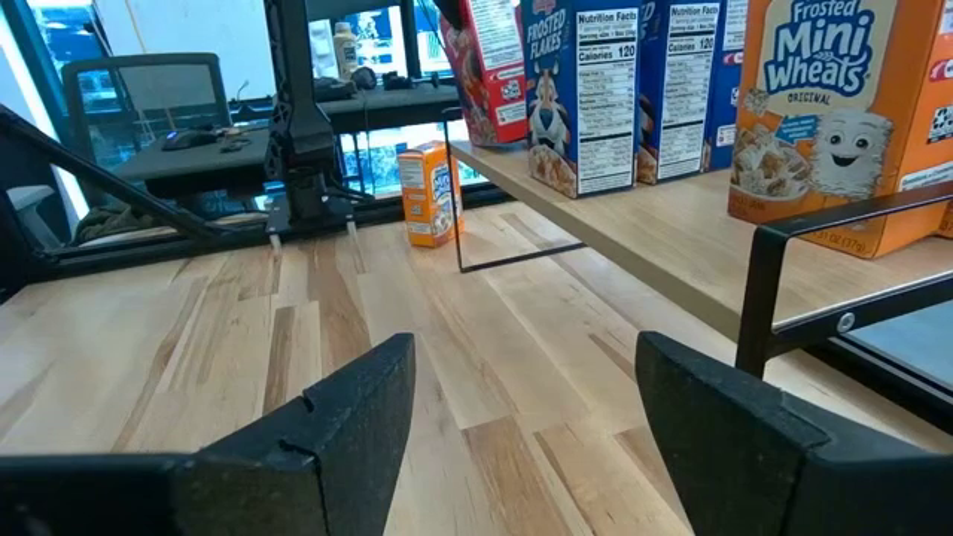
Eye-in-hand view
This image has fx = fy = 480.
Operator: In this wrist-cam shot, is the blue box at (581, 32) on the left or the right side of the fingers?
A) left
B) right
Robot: B
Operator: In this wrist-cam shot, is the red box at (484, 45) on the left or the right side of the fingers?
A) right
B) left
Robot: B
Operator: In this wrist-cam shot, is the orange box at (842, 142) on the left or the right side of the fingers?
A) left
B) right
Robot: B
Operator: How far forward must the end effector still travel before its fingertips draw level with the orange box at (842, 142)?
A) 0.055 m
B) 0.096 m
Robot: B
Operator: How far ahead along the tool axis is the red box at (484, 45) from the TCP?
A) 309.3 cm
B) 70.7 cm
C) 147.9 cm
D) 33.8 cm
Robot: D
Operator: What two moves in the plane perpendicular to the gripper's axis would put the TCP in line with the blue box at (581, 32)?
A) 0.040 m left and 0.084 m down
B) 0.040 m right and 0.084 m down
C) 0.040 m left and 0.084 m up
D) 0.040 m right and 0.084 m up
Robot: D
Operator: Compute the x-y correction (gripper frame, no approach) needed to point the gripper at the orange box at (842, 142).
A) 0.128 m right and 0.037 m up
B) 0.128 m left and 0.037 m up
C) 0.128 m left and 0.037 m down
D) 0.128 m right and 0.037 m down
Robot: A
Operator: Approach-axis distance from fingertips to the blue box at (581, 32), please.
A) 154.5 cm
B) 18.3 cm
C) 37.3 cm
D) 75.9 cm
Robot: B
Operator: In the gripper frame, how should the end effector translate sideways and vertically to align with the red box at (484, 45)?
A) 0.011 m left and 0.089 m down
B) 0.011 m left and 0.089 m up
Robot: B
